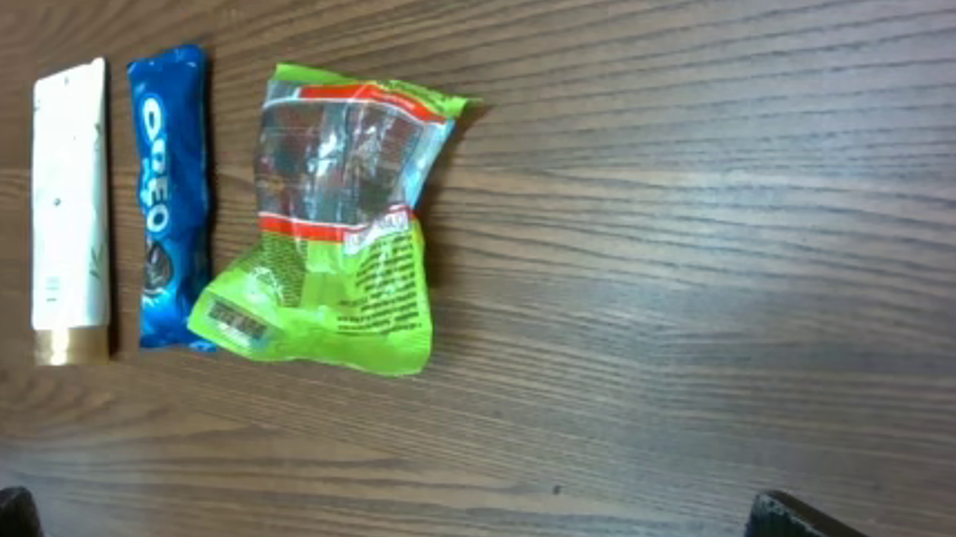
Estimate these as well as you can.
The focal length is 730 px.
Question: If the camera rolled a half turn around its lens axis, which side of the image would the blue Oreo pack be on, right or left?
Answer: right

Question: If this photo were flipped left-to-right, on which side would the blue Oreo pack appear, right or left?
Answer: right

Question: Of the two upright gridlines in a rule-of-thirds overlay, which one, left or right, is closer to the green crinkled plastic snack bag at <317, 299>?
Answer: left

